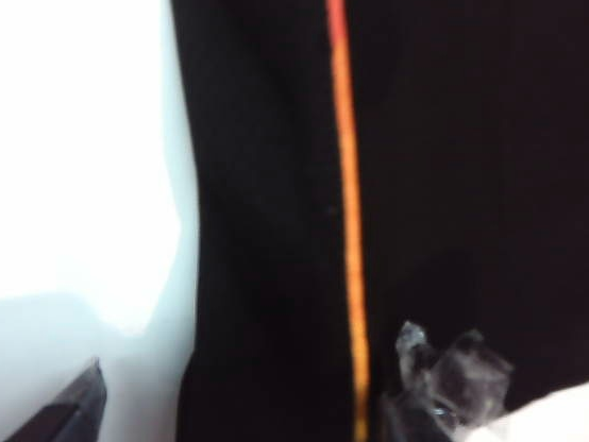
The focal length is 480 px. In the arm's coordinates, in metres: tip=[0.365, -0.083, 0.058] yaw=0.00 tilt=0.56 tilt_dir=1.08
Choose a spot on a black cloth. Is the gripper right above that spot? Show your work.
Black cloth: pixel (484, 37)
Where the gripper would land: (216, 332)
Error right in the picture ≈ 0.076 m
Error up in the picture ≈ 0.083 m
Picture right, in the arm's axes = (cos(yaw), sin(yaw)) = (cos(0.00), sin(0.00)) = (1.000, 0.000)
Picture up, in the arm's axes = (-sin(yaw), cos(yaw)) = (0.000, 1.000)
Move = error right × picture right + error up × picture up = 0.076 × (1.000, 0.000) + 0.083 × (0.000, 1.000) = (0.076, 0.083) m
Target = tip + move = (0.365, -0.083) + (0.076, 0.083) = (0.441, 0.000) m
Distance to move = √(0.076² + 0.083²) = 0.113 m
Lined up (within 0.02 m)? 0.113 ≥ 0.02, so no
